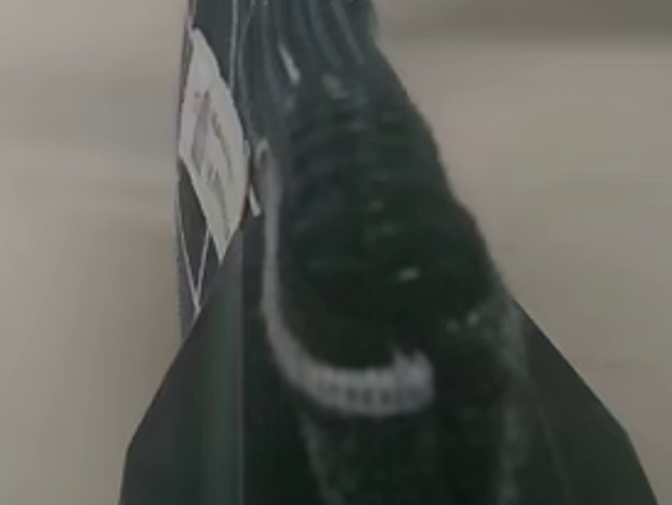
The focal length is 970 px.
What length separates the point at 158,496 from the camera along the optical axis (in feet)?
0.224

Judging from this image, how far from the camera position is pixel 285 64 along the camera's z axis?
0.080 metres

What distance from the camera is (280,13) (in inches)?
3.43

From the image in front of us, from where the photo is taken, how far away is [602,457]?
0.230 ft

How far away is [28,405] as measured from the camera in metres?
0.244

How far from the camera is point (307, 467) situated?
2.55 inches

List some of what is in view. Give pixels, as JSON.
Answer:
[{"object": "white label", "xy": [209, 140]}]

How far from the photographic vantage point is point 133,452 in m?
0.075
